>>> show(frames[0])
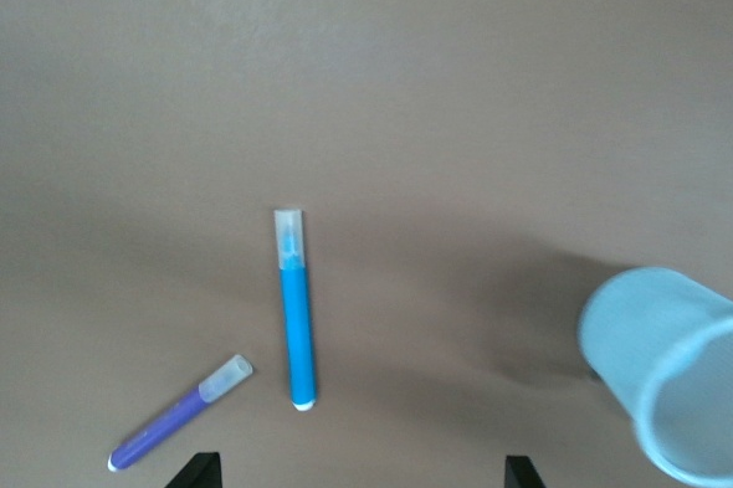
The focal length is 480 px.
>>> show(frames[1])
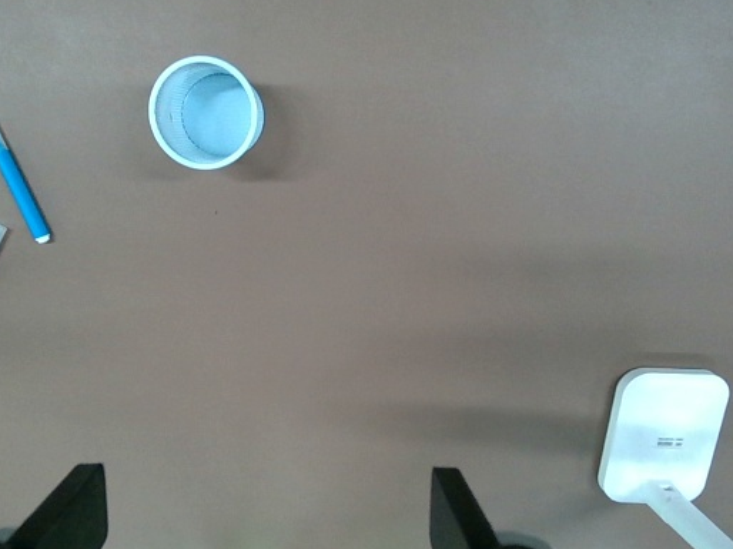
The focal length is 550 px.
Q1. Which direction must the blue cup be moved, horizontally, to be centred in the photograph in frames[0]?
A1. left

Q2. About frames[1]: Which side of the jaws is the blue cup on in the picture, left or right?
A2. left

